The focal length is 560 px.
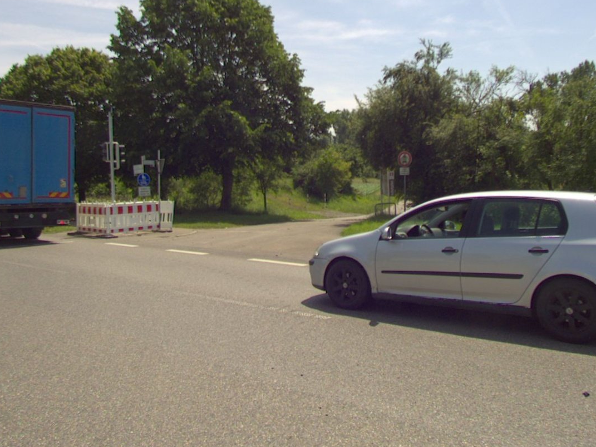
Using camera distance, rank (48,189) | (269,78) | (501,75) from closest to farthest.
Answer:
(48,189) → (501,75) → (269,78)

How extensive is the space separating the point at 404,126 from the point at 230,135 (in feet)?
28.1

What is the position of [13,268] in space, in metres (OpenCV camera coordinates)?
(-5.81, 0.88, 11.28)

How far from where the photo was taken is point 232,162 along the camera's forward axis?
29.1 metres

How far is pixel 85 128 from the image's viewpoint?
15.7 meters

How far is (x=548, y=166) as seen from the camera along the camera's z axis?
20.0m

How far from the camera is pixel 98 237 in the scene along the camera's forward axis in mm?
19158

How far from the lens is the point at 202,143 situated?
28.1 metres

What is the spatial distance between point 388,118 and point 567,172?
23.6 ft

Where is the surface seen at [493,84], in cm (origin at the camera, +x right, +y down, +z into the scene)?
(765, -528, 2155)

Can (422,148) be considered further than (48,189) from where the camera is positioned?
Yes

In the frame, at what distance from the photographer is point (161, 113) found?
1110 inches

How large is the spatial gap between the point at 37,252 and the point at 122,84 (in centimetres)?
1541

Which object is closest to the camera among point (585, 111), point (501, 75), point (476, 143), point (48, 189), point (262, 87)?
point (48, 189)

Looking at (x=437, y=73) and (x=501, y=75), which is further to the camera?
(x=437, y=73)

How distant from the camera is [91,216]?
18.9 meters

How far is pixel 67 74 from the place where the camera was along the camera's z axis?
102 ft

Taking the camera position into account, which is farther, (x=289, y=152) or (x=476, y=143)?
(x=289, y=152)

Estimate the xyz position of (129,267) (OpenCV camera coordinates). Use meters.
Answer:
(-3.45, 0.87, 11.36)

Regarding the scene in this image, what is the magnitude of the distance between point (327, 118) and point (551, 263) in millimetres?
26230

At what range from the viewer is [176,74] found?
25.9 m

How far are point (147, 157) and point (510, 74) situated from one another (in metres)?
17.2

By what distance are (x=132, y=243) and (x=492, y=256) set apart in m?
13.1
